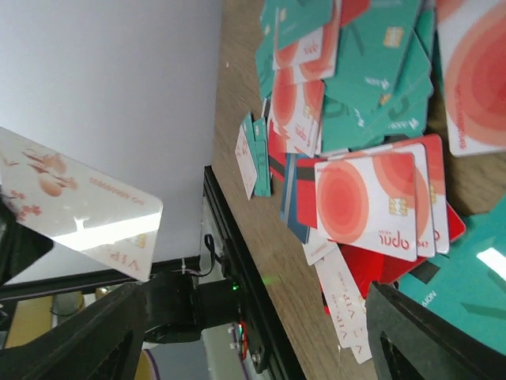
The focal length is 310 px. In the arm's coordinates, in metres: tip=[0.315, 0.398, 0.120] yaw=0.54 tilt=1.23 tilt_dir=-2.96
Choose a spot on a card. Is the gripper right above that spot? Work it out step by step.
Card: pixel (92, 214)
Going straight down, the gripper lands at: (477, 264)
Offset right in the picture ~ -0.071 m
Offset up in the picture ~ 0.018 m
Picture right, in the arm's axes = (cos(yaw), sin(yaw)) = (cos(0.54), sin(0.54)) = (0.858, 0.514)
Picture up, in the arm's axes = (-sin(yaw), cos(yaw)) = (-0.514, 0.858)
Move = offset right * picture right + offset up * picture up = -0.071 * (0.858, 0.514) + 0.018 * (-0.514, 0.858) = (-0.070, -0.021) m
Goal = tip + move = (0.315, 0.398) + (-0.070, -0.021) = (0.245, 0.377) m
Distance to move = sqrt((-0.070)**2 + (-0.021)**2) = 0.073 m
Lined up (within 0.02 m)? 0.073 >= 0.02, so no
